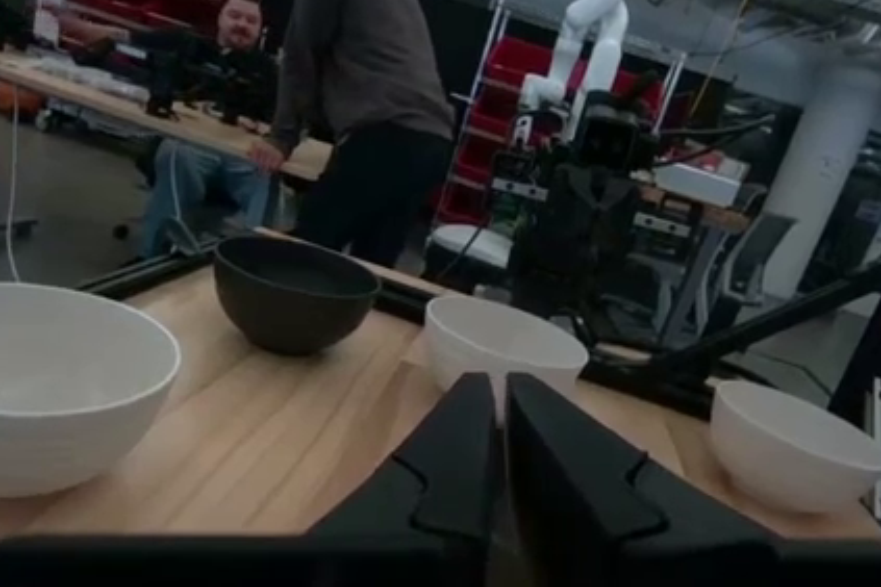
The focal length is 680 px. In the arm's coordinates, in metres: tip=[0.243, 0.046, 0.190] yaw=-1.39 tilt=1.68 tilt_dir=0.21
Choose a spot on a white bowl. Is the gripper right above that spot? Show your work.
White bowl: pixel (9, 377)
Spot straight below the gripper: below the image
Offset right in the image ≈ -0.227 m
Offset up in the image ≈ 0.268 m
Image right, in the arm's axes = (cos(yaw), sin(yaw)) = (cos(-1.39), sin(-1.39)) = (0.180, -0.984)
Image up, in the arm's axes = (-sin(yaw), cos(yaw)) = (0.984, 0.180)
Move = offset right × image right + offset up × image up = -0.227 × (0.180, -0.984) + 0.268 × (0.984, 0.180) = (0.223, 0.272) m
Goal = tip + move = (0.243, 0.046) + (0.223, 0.272) = (0.466, 0.318) m
Distance to move = √(0.223² + 0.272²) = 0.352 m
Lined up (within 0.02 m)? 0.352 ≥ 0.02, so no
